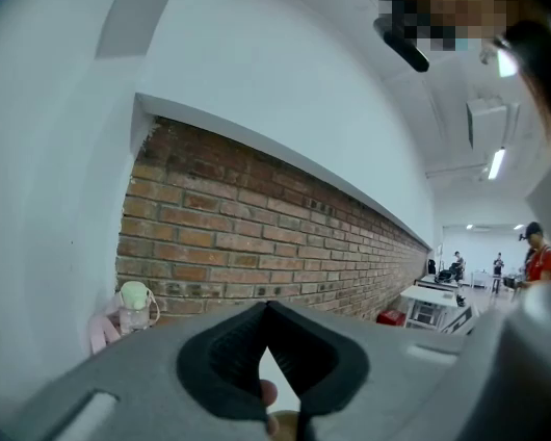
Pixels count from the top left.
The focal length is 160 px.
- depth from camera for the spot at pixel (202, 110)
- Approx. 0.336 meters.
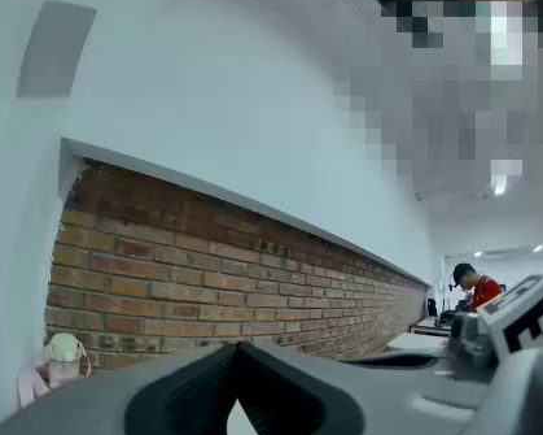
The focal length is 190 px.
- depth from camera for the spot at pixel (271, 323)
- Approx. 0.768 meters.
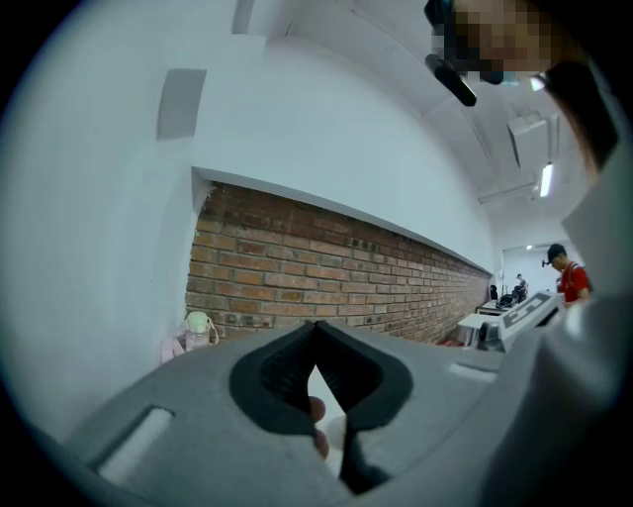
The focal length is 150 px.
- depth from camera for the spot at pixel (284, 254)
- Approx. 0.619 meters.
